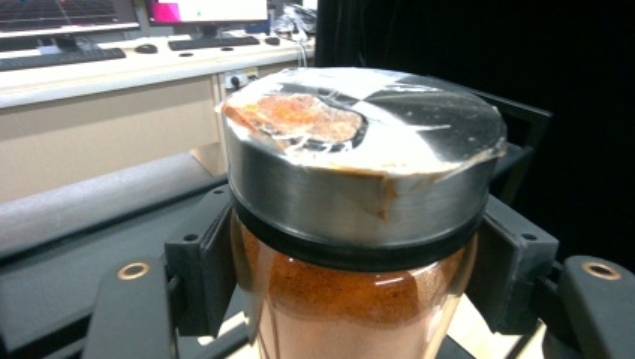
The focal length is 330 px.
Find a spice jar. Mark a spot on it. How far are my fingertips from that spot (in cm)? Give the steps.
Where the fingertips would meet: at (345, 201), depth ~ 11.4 cm
Spice jar: at (364, 147), depth ~ 5.4 cm
Forward = object depth - fingertip depth = 5.4 - 11.4 = -6.0 cm
Right of the fingertips ~ -0.2 cm
Down from the fingertips ~ -1.3 cm
Straight-line distance = sqrt(forward**2 + right**2 + down**2) = sqrt((-6.0)**2 + (-0.2)**2 + (-1.3)**2) = 6.1 cm
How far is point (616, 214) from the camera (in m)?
0.78
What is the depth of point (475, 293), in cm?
8.5
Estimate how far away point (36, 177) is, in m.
1.19
